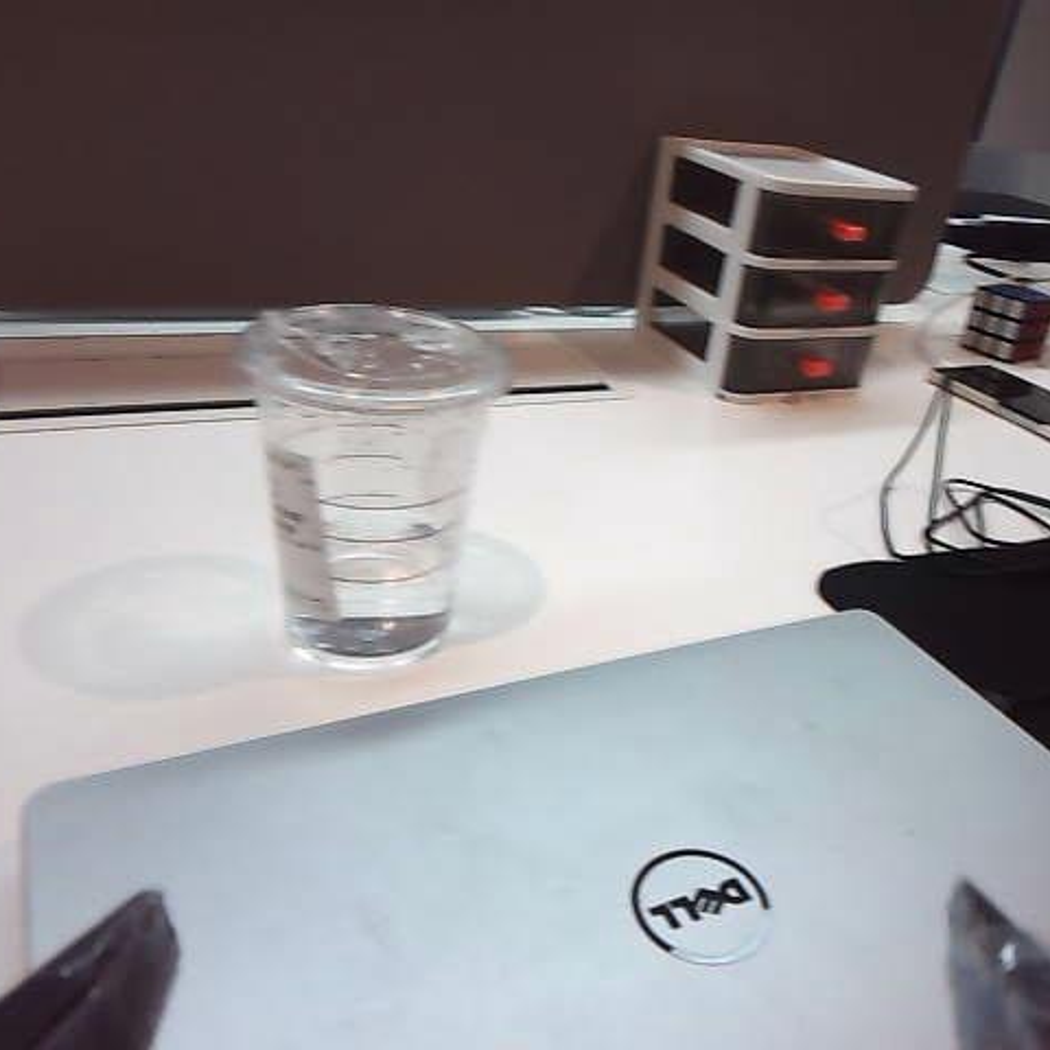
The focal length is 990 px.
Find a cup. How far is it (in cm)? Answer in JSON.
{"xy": [375, 394], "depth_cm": 32.3}
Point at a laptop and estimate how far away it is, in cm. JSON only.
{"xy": [709, 843], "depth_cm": 30.5}
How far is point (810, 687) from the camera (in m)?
0.385
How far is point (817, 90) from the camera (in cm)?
81.3
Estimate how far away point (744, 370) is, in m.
0.719
